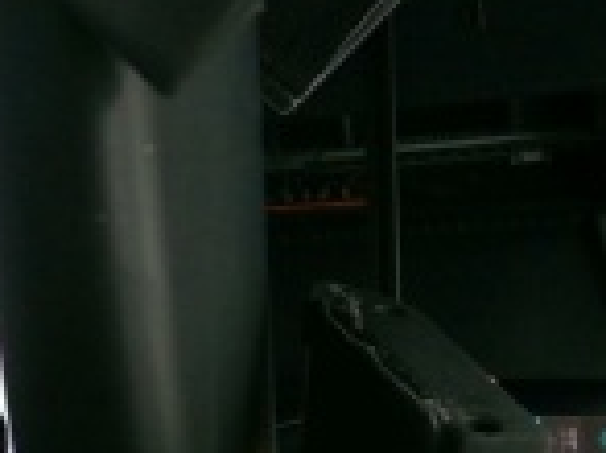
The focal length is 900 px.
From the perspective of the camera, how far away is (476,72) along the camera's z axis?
1687mm

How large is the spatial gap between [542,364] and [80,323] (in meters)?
1.68

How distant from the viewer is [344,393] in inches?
3.53

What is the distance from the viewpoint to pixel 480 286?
182.4cm

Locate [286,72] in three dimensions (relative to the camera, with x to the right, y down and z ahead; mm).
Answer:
(-3, -21, 126)

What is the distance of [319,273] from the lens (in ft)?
6.21

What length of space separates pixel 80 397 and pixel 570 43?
172.5cm

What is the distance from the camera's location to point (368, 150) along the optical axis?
1249 mm

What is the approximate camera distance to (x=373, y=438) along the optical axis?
84mm

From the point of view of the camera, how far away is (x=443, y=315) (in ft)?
5.80

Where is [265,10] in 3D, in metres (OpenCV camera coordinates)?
(-0.006, -0.029, 0.128)

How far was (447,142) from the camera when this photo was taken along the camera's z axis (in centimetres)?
200.5

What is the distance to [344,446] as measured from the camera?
0.09 meters

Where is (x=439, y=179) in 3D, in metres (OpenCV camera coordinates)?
(0.274, -0.097, 2.058)
